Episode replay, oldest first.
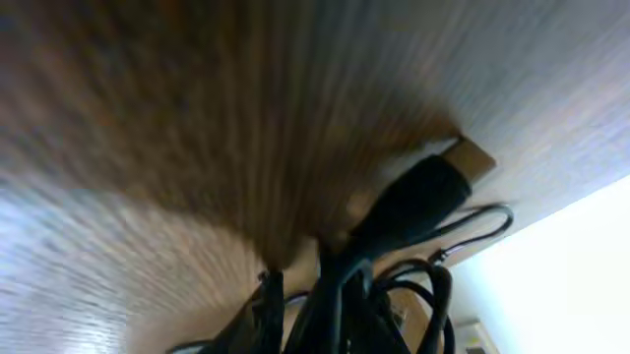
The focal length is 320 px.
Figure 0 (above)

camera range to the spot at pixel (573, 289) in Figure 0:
55.6 centimeters
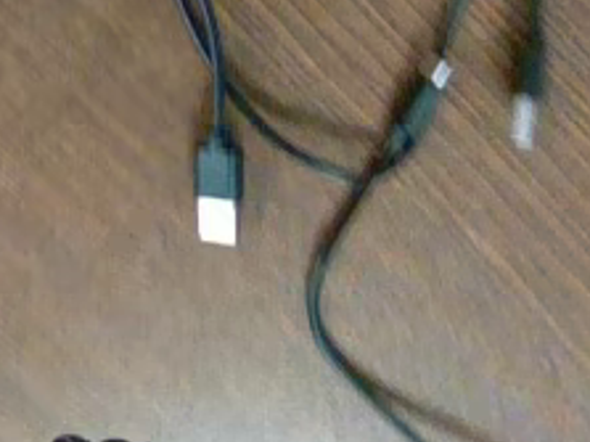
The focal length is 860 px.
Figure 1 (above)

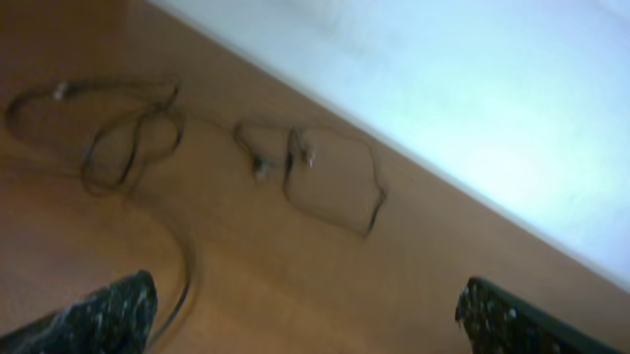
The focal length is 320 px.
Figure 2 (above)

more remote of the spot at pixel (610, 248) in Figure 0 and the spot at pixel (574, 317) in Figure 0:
the spot at pixel (574, 317) in Figure 0
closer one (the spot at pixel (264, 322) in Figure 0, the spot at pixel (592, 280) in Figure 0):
the spot at pixel (264, 322) in Figure 0
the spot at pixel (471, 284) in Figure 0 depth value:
79.6 centimeters
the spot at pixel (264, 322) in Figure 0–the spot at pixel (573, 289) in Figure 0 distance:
69.4 centimeters
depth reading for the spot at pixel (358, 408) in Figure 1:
29.3 centimeters
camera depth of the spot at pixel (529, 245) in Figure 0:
61.2 centimeters
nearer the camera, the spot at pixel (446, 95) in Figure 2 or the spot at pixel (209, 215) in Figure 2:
the spot at pixel (209, 215) in Figure 2
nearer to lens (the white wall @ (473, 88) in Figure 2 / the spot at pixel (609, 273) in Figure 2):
the white wall @ (473, 88) in Figure 2
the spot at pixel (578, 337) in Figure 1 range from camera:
29.7 centimeters
